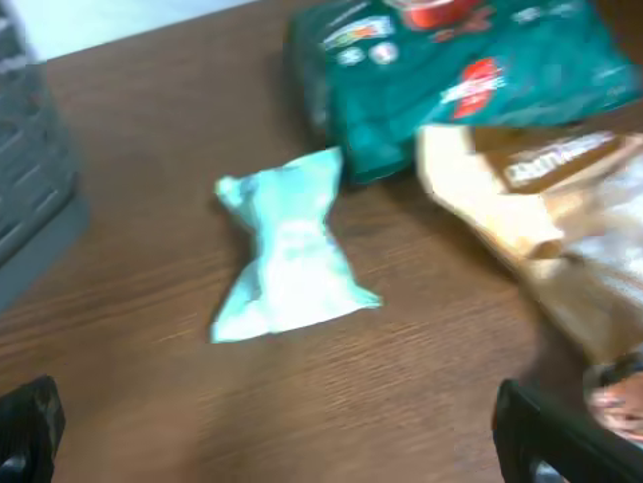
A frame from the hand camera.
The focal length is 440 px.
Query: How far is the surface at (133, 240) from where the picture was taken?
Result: ~29.6 cm
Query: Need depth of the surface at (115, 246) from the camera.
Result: ~29.4 cm
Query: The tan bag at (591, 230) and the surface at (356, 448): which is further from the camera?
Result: the tan bag at (591, 230)
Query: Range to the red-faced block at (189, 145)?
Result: no red-faced block in this image
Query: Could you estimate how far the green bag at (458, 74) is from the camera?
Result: ~29.8 cm
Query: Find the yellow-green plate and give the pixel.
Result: yellow-green plate not visible
